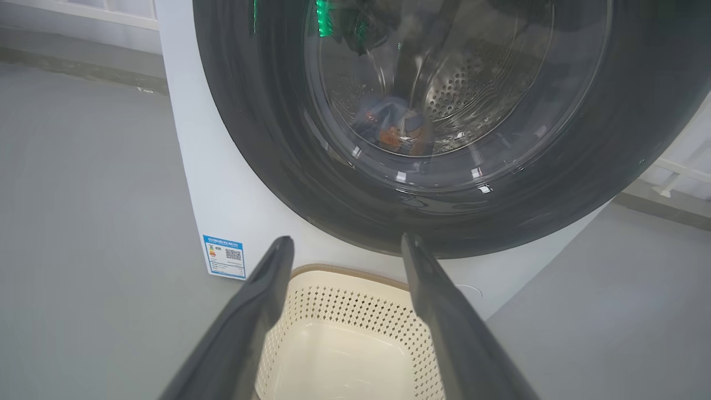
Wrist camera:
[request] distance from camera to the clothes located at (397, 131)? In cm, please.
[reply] Approx. 41.9 cm.
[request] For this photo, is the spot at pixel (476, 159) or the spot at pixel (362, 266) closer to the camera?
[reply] The spot at pixel (476, 159).
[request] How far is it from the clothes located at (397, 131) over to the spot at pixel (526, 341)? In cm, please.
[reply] Approx. 51.3 cm.
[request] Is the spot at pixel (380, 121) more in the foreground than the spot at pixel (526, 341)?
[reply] Yes.
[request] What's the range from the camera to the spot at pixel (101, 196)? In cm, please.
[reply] Approx. 60.6 cm.
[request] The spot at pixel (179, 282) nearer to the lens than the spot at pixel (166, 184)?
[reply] Yes.
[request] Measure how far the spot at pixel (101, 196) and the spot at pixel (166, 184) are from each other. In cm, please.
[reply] Approx. 13.4 cm.
